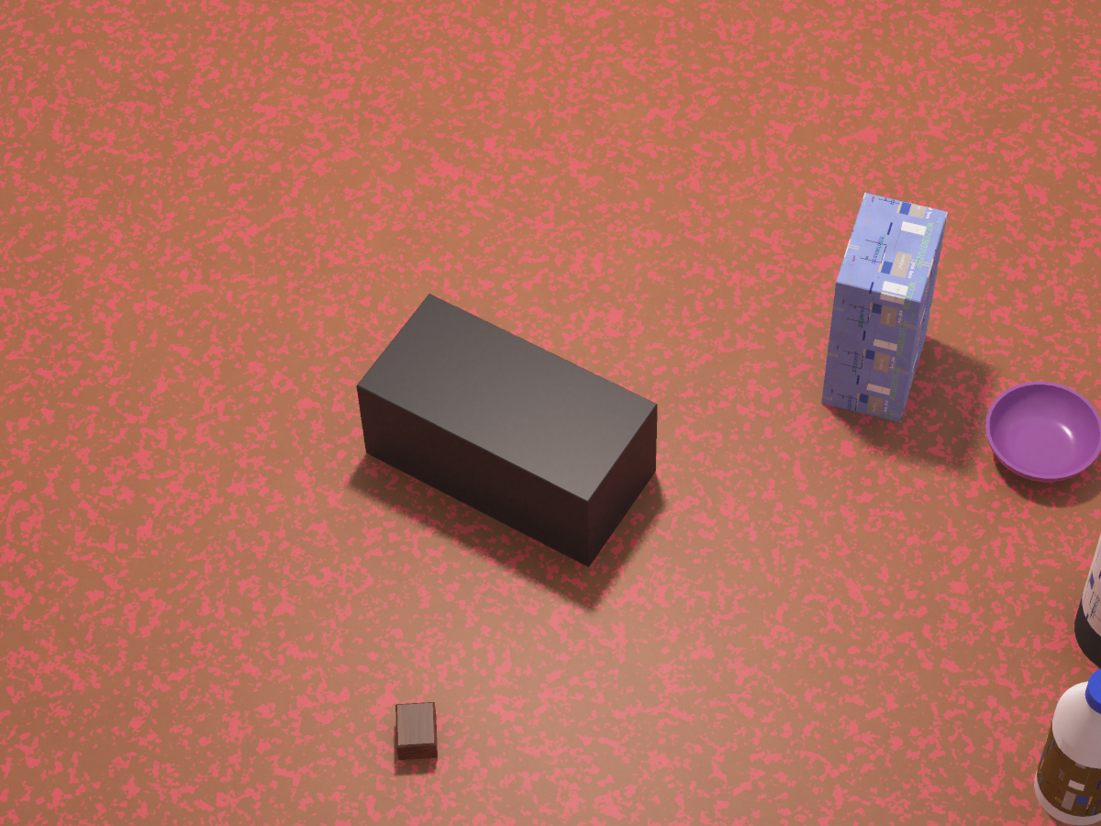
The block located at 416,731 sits 1.88 metres from the camera.
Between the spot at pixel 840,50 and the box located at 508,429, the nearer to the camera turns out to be the box located at 508,429.
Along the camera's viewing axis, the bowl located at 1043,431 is 2.04 metres out.
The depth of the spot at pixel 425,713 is 1.89 metres.
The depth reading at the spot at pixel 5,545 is 2.00 metres.
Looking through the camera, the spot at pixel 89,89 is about 2.27 metres away.
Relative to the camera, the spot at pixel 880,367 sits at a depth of 2.00 metres.
